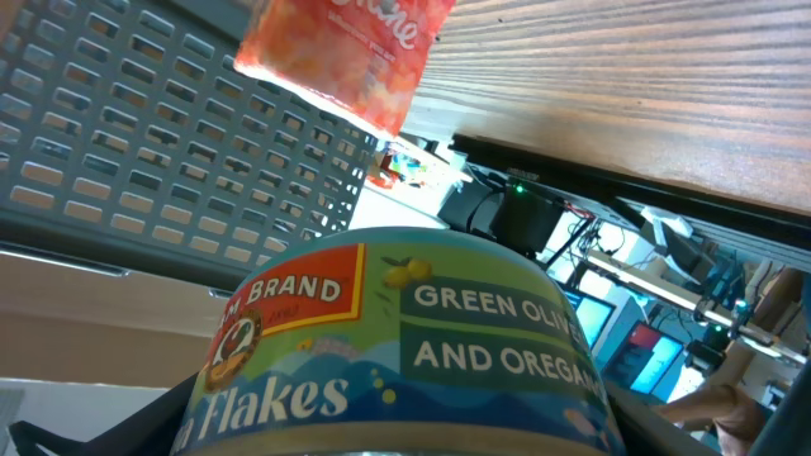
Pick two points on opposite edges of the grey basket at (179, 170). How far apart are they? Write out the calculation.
Real span ≈ 24.2 cm
Opposite edges: (151, 271), (202, 25)
Apparent span = √((202 - 151)² + (271 - 25)²) = 251 px
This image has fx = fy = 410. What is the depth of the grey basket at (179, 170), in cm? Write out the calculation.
Depth = focal length × real span / apparent span = 410 × 24.2 / 251 = 39.5 cm
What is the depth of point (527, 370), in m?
0.062
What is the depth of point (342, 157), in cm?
48.9
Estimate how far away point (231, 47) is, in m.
0.402
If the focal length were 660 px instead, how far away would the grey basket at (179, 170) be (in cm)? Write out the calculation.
Depth = focal length × real span / apparent span = 660 × 24.2 / 251 = 63.6 cm
